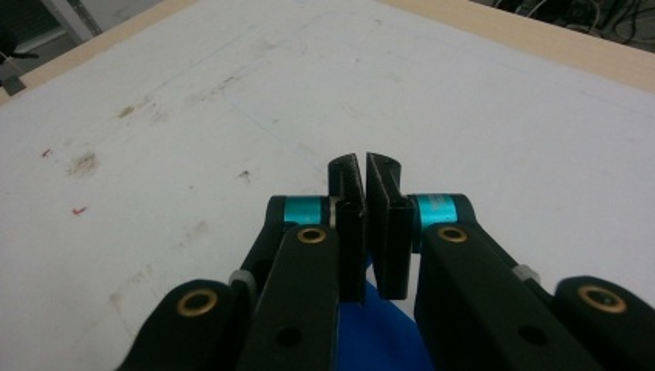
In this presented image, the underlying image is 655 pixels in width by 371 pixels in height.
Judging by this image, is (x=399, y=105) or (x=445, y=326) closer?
(x=445, y=326)

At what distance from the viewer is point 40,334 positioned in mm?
211

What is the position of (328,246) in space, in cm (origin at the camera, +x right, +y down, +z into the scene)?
(0.0, 1.3, 6.9)

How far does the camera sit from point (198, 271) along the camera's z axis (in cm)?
21.9

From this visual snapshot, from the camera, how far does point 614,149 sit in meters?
0.221

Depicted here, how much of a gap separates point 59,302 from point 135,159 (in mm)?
122

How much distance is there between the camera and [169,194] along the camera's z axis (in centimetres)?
26.2

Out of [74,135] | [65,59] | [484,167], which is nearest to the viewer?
[484,167]

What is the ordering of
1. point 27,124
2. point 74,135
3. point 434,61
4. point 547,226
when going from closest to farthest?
1. point 547,226
2. point 434,61
3. point 74,135
4. point 27,124

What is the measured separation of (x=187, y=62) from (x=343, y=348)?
33.5 centimetres

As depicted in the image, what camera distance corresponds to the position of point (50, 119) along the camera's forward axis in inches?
13.68

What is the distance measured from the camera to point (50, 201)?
0.913ft

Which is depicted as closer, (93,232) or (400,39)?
(93,232)

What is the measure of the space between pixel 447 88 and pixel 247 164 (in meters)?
0.175

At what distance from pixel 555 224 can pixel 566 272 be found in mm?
30

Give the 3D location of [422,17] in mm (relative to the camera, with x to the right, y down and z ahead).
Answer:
(98, -172, 344)

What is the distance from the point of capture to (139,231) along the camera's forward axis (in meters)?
0.245

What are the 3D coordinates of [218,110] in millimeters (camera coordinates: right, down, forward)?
(-101, -69, 311)

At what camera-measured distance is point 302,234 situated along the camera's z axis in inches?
2.91

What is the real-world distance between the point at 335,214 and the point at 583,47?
316 millimetres

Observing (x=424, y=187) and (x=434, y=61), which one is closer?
(x=424, y=187)

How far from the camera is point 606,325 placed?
0.052 metres

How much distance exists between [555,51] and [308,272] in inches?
12.80
